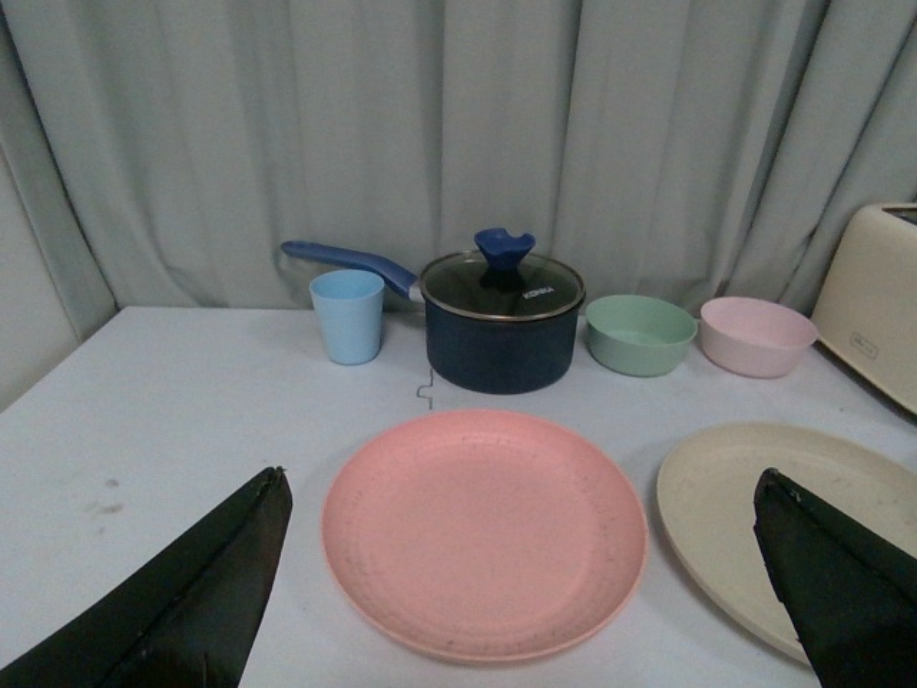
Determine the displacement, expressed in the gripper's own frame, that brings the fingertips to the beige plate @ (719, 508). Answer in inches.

7.6 in right; 10.0 in down; 9.5 in forward

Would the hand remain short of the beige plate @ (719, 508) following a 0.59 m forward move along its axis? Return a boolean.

false

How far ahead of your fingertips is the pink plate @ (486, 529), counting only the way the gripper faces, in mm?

227 mm

